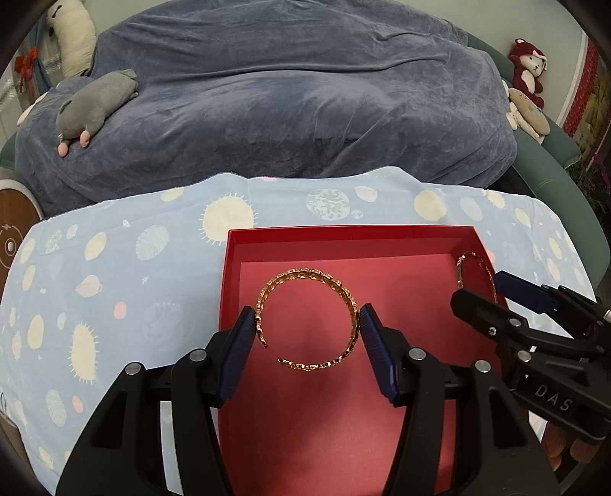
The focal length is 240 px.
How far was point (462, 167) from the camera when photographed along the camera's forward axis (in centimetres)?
75.6

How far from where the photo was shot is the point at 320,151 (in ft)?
2.19

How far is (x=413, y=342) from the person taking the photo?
0.597ft

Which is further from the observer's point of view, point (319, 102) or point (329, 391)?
point (319, 102)

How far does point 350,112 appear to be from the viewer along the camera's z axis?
0.60m

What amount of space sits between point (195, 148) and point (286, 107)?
285 mm

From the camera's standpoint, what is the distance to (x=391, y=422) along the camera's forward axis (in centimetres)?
14.2

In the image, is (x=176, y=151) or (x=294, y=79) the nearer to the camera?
(x=176, y=151)

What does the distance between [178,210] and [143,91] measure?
38.83 inches

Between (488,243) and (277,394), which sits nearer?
(277,394)

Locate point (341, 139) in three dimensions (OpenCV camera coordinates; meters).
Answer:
(0.107, -0.321, 0.641)

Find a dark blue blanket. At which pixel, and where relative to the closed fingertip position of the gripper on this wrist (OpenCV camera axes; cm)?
(286, 95), offset (-5.5, -48.5, 45.8)

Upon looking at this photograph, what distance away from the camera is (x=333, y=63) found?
75.6 cm

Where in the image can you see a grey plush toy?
[95,102]

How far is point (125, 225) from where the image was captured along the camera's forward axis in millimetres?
239

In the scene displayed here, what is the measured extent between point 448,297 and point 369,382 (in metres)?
0.12

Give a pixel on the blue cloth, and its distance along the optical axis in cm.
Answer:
[114, 267], 20.5 cm

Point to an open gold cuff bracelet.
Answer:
(305, 284)

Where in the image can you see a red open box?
[343, 232]

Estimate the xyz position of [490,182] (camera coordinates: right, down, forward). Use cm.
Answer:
(87.8, -31.0, 82.8)

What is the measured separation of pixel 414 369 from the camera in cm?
6.5

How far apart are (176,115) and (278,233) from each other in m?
0.65
